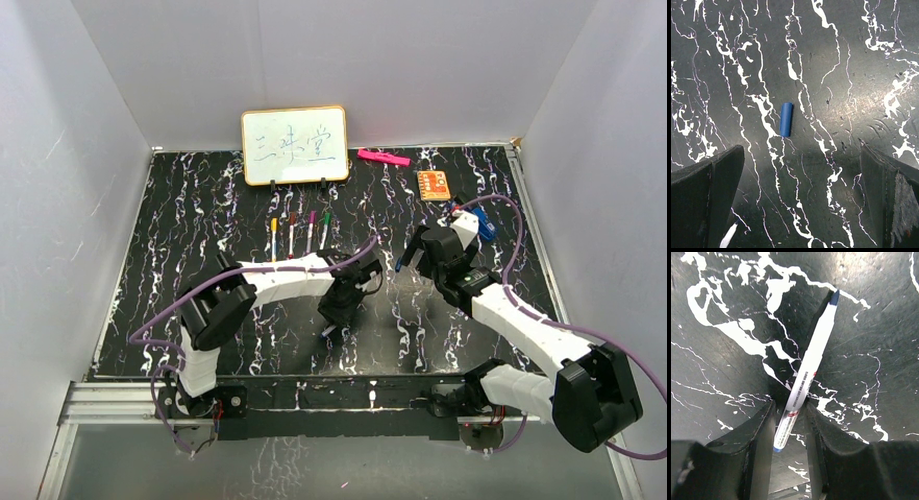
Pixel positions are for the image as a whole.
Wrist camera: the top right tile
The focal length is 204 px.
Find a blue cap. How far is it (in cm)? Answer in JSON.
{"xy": [786, 119], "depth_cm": 24.6}
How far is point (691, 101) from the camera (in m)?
0.296
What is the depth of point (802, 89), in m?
0.252
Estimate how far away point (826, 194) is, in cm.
24.2
